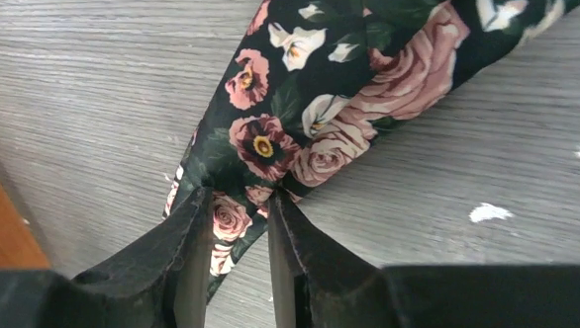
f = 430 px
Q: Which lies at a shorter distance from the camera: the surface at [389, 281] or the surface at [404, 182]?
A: The surface at [389, 281]
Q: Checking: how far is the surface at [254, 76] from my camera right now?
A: 11.3 centimeters
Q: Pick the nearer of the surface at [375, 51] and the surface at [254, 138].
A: The surface at [375, 51]
